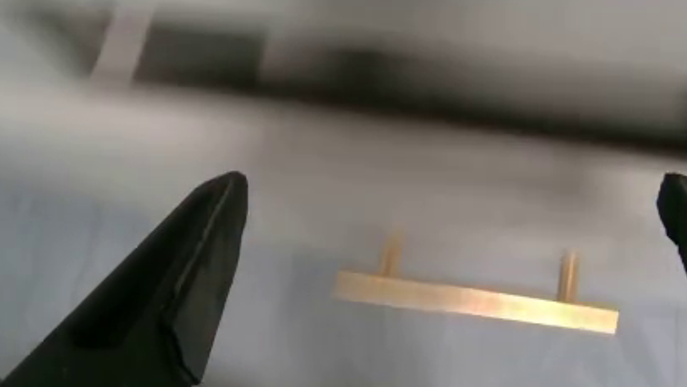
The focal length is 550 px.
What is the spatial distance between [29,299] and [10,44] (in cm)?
65.8

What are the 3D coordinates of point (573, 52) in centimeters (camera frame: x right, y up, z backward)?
(8.3, 5.1, -19.0)

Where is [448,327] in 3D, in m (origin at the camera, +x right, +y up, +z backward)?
(0.136, -0.173, -0.696)

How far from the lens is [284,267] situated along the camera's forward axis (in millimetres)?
746

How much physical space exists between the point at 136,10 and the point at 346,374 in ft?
1.930

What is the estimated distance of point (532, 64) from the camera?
0.662 ft

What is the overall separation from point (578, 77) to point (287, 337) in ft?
1.952

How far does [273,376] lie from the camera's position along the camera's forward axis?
2.375ft

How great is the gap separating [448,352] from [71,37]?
0.581 m

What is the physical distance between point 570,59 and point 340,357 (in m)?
0.588

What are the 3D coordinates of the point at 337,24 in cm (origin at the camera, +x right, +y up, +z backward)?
(-0.1, 6.0, -19.6)

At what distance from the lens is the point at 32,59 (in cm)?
26.4

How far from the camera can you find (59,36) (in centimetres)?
23.7

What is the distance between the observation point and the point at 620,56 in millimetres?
186

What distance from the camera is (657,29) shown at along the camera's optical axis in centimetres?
16.9

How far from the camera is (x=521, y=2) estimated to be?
0.554 ft

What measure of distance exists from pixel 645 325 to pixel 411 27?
0.634 metres

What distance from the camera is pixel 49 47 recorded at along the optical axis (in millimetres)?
248
